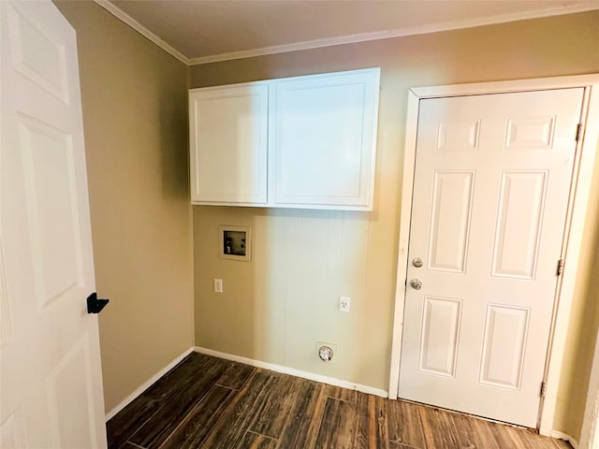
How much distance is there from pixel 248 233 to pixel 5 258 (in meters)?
1.48

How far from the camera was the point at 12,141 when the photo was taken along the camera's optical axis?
0.74 m

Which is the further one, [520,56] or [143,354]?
[143,354]

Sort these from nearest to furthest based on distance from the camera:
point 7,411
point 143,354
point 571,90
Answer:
point 7,411, point 571,90, point 143,354

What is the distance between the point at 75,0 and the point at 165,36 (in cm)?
50

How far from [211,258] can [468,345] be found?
1977 mm

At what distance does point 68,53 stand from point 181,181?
1.15 metres

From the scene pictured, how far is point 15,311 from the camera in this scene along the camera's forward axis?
0.74 m

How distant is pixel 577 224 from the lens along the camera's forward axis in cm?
150

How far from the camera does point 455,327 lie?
5.79 ft

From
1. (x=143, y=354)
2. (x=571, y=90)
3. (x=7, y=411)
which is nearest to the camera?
(x=7, y=411)

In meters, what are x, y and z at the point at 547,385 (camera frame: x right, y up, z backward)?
(1.49, -0.97, -1.62)

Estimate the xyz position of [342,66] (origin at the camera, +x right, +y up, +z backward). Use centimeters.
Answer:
(28, 105, -181)

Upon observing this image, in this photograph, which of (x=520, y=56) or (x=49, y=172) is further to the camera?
(x=520, y=56)

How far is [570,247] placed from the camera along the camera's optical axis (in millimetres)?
1518

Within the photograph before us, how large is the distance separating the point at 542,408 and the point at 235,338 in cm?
212

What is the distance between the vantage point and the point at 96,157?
4.99ft

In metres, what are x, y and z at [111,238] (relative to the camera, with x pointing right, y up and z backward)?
(-1.13, -0.08, -1.63)

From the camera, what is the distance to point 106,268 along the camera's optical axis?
1.61m

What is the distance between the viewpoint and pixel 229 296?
226 centimetres

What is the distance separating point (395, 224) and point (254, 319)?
1.33 meters

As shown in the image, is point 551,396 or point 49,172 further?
point 551,396

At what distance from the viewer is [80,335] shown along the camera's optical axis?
3.52ft
